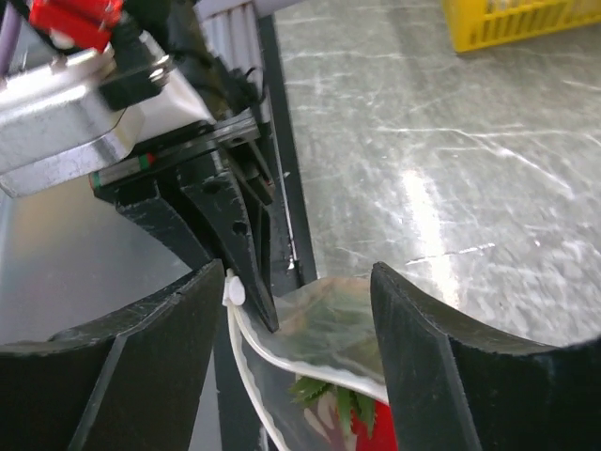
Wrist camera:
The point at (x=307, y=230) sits 48.4 centimeters from the camera.
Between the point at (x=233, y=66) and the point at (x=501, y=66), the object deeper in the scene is the point at (x=233, y=66).
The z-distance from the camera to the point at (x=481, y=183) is 45.1 centimeters.
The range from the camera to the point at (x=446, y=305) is 9.6 centimeters.
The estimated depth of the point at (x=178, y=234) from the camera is 18.2 centimeters.
